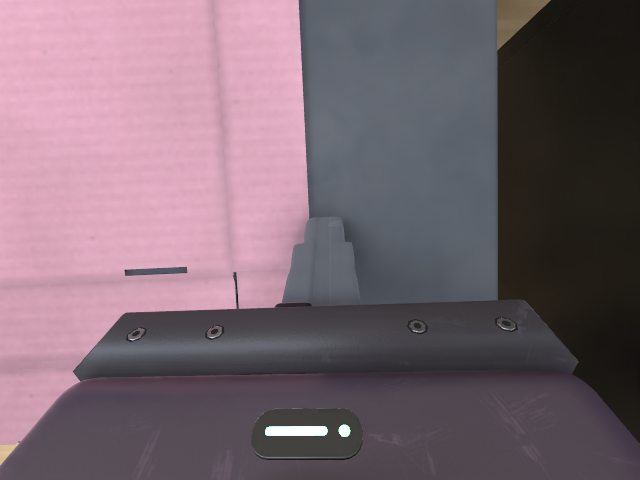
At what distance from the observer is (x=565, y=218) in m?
0.492

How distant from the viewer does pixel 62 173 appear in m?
0.163

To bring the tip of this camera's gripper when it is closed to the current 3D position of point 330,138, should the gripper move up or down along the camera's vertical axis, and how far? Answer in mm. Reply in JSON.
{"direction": "up", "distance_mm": 54}

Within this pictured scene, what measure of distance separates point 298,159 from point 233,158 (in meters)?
0.037

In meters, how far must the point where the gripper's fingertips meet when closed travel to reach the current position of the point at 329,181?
0.030

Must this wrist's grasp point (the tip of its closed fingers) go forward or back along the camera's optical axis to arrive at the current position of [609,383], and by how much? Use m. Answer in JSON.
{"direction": "forward", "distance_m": 0.266}

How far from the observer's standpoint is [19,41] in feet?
0.517

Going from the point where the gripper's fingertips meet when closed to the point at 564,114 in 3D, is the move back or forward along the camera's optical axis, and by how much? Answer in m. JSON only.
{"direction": "forward", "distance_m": 0.320}

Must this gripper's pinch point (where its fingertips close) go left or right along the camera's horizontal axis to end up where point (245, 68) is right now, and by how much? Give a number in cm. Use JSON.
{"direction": "left", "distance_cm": 4.5}

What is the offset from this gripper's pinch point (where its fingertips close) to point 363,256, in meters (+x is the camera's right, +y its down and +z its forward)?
(0.023, 0.014, 0.006)

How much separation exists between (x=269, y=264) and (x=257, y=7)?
0.470 feet

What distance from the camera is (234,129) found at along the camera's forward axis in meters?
0.162

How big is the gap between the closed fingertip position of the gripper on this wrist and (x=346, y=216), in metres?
0.016

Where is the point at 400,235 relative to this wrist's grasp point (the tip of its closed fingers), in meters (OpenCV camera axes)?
(0.045, 0.002, 0.005)

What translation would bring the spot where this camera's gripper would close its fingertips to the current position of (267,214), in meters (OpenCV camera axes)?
(-0.034, -0.010, 0.001)

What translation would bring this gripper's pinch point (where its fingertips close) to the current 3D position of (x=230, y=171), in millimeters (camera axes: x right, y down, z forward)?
(-54, -35, 0)

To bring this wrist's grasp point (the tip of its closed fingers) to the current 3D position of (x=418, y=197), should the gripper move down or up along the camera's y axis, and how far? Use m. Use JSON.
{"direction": "up", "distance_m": 0.021}

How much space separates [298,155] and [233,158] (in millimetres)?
37

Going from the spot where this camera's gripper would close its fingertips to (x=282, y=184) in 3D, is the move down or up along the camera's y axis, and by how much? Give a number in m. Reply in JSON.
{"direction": "up", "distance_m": 0.028}

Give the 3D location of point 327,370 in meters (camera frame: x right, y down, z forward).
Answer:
(0.002, 0.028, 0.062)
